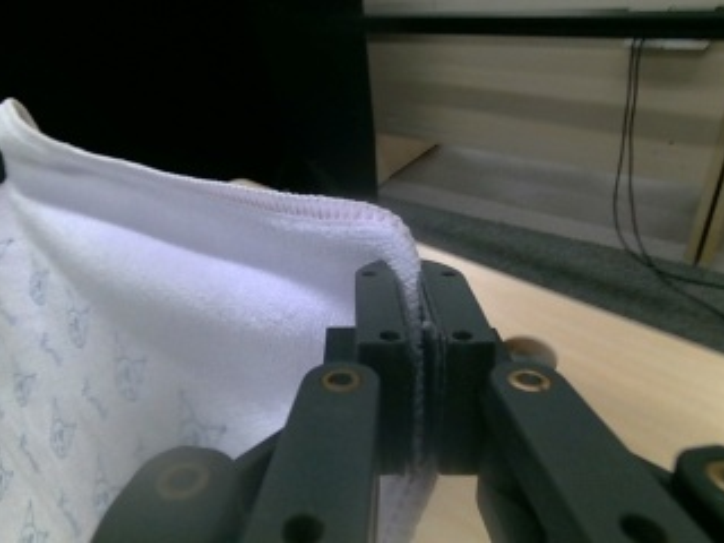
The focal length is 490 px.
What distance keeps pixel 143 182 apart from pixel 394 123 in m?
1.666

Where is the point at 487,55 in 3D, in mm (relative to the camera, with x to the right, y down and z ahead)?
(363, -625, 1416)

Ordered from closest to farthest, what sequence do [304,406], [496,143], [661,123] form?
[304,406]
[661,123]
[496,143]

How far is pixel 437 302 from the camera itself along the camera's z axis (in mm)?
92

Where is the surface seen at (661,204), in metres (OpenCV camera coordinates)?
(0.917, -0.205, 1.496)

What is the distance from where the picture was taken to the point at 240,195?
0.163 m

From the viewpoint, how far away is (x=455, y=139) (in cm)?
164.0

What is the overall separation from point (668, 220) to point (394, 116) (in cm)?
94.1

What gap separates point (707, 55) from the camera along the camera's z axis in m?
1.084

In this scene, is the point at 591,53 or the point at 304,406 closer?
the point at 304,406

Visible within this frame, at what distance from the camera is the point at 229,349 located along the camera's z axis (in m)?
0.170

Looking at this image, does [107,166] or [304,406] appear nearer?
[304,406]

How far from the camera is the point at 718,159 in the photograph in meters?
1.172

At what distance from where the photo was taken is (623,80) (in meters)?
1.224

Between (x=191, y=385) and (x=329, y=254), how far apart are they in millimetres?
81

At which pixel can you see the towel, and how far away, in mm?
(164,306), 185 mm

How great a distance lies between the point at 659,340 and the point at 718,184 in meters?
1.083

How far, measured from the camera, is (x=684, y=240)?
1420 millimetres
